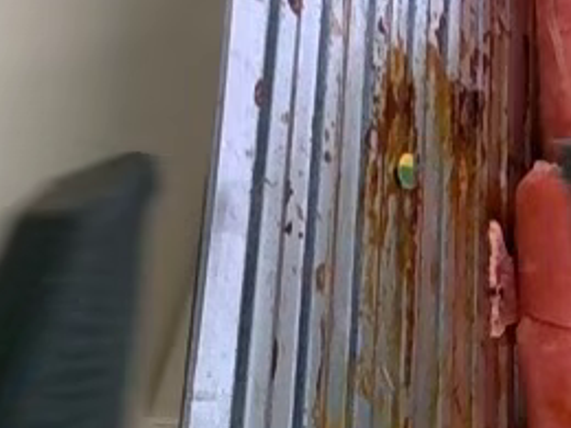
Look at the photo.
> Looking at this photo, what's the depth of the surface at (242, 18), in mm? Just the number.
115
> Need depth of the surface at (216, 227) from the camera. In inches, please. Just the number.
4.4
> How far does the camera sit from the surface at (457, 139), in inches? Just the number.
6.4
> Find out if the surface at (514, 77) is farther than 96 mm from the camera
yes
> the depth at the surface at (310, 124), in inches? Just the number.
5.0
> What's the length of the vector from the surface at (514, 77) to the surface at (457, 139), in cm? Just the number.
3.0
